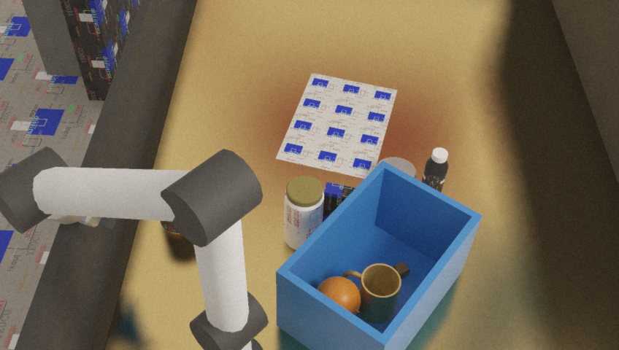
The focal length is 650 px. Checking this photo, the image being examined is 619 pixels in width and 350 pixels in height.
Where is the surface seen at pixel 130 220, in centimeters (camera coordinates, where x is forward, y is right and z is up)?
(137.5, -37.7, -9.6)

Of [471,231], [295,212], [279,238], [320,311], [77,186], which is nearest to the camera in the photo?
[77,186]

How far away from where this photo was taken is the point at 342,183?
1.353 m

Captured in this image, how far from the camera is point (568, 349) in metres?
1.120

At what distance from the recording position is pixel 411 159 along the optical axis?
140.5 cm

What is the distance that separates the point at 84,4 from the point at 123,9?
35.2 centimetres

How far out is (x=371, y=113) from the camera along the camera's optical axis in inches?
58.91

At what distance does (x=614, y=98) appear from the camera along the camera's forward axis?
1414mm

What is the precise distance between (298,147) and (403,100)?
292mm

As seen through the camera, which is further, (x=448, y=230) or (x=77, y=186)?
(x=448, y=230)

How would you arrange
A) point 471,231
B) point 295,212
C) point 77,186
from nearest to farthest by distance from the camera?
point 77,186
point 471,231
point 295,212

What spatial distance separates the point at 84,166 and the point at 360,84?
2.307 ft

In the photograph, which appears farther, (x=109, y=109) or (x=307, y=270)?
(x=109, y=109)

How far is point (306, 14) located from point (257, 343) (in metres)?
0.978

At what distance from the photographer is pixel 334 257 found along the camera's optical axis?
1170 millimetres

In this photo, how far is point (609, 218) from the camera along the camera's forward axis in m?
1.315

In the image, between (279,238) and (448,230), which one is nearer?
(448,230)

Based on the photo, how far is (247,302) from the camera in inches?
36.12

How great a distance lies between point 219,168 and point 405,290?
57.8 centimetres

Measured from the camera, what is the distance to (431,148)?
1.429 m

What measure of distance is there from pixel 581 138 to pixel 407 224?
1.722 ft

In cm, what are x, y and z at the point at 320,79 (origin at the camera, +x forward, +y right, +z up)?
(157.0, 2.5, 23.1)

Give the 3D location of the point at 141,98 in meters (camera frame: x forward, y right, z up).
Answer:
(1.421, -0.364, 0.166)
